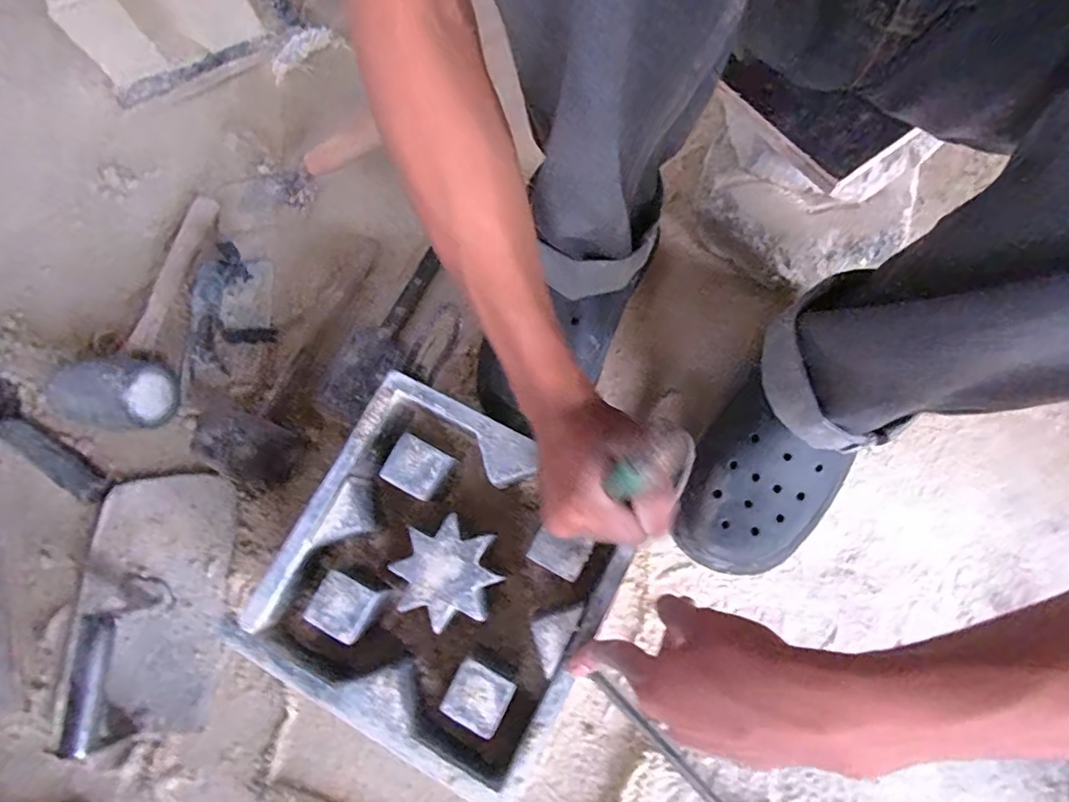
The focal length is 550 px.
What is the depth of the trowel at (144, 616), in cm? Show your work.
Edge pixels: (171, 475), (116, 741)
Real span ≈ 24.3 cm
Apparent span = √((171 - 116)² + (741 - 475)²) = 272 px
Depth = focal length · real span / apparent span = 550 · 24.3 / 272 = 49.1 cm
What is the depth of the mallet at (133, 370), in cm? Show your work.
Edge pixels: (218, 204), (51, 411)
Real span ≈ 29.0 cm
Apparent span = √((218 - 51)² + (411 - 204)²) = 266 px
Depth = focal length · real span / apparent span = 550 · 29.0 / 266 = 60.0 cm
